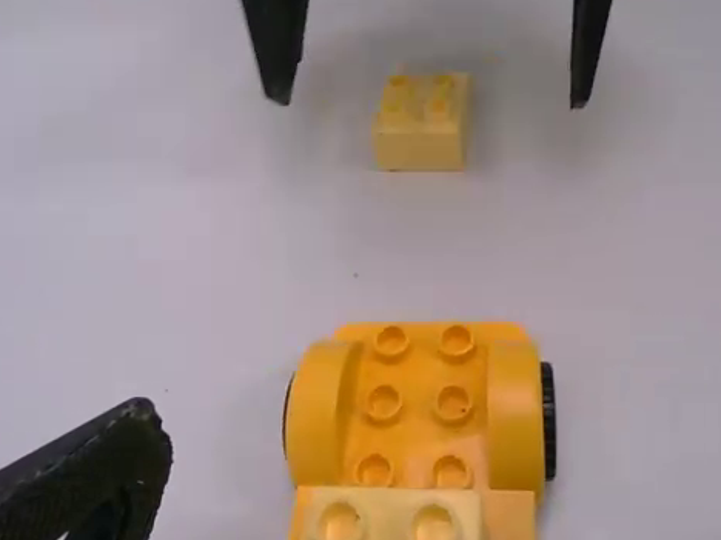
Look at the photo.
the small yellow block located at (421, 119) relative to gripper: left: 1cm, up: 1cm, forward: 14cm
